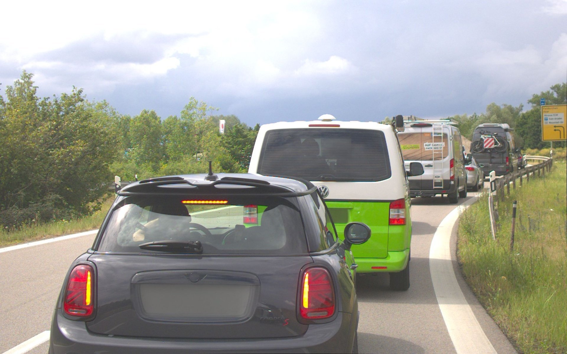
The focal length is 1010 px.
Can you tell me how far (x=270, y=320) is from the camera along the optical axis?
5.28 metres

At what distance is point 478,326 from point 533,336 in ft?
2.42

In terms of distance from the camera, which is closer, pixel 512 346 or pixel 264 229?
pixel 264 229

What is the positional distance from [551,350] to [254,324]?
373cm

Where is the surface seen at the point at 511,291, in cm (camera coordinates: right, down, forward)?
(267, 136, 1176)

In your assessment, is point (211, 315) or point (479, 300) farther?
point (479, 300)

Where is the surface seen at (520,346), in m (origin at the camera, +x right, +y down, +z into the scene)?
(1.99, 1.44, 8.44)

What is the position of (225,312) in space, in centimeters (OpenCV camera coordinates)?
(-30, 73, 536)

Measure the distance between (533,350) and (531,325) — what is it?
52 cm

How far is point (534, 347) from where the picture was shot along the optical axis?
327 inches

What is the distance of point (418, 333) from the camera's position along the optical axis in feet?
29.1

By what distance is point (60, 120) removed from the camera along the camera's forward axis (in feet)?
107

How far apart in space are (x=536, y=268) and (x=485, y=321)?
3.63 metres

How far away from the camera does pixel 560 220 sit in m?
22.2

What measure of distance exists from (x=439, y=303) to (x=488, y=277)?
6.23 feet

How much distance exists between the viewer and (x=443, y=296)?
11170 millimetres

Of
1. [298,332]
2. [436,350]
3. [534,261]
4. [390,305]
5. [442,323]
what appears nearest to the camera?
[298,332]

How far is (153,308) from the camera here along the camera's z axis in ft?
16.6

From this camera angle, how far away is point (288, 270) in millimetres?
5288

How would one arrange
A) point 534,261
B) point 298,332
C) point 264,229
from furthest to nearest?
1. point 534,261
2. point 264,229
3. point 298,332

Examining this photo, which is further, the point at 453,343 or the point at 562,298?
the point at 562,298

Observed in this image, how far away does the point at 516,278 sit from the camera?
41.3 ft

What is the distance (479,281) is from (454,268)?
1.48 metres
